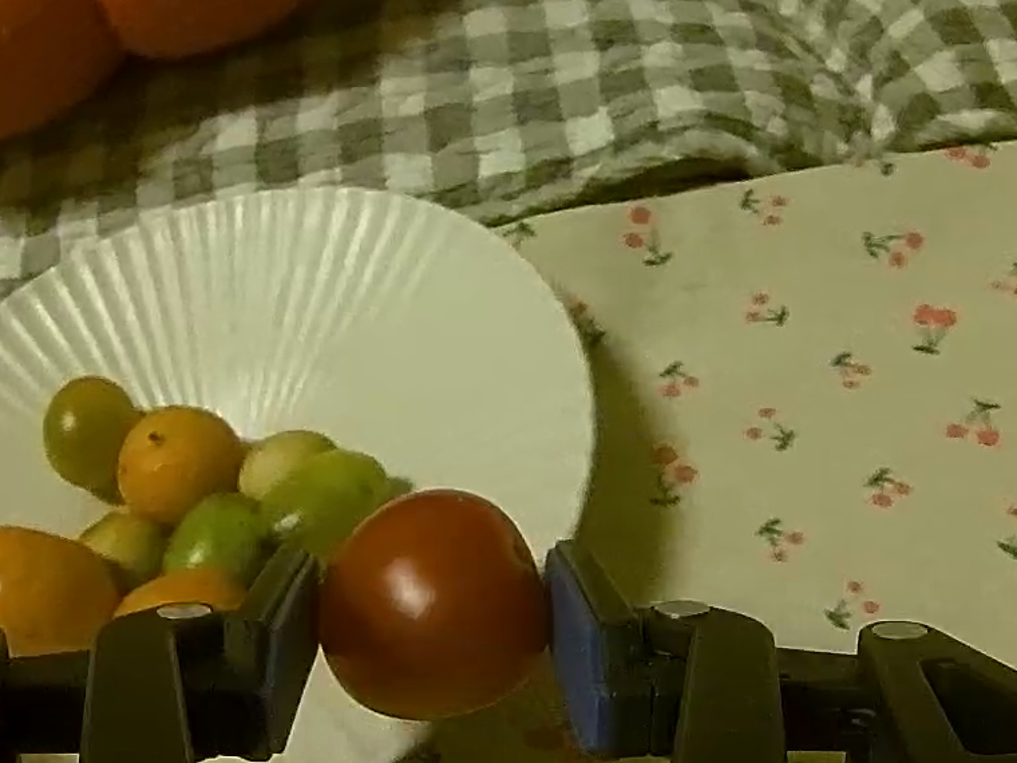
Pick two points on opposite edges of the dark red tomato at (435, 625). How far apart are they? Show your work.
Physical size ≈ 3.2 cm
Edge pixels: (394, 499), (465, 714)
Apparent size = √((465 − 394)² + (714 − 499)²) = 226 px
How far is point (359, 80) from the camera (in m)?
0.350
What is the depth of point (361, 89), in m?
0.348
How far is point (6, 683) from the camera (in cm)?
8.3
